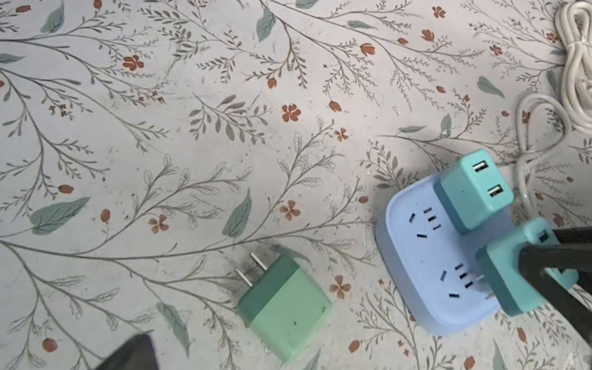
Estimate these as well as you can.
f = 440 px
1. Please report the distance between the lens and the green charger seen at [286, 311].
28.5 cm
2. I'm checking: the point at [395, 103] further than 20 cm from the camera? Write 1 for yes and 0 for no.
1
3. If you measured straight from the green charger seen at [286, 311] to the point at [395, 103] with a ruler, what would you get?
19.7 cm
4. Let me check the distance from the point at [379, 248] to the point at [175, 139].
16.9 cm
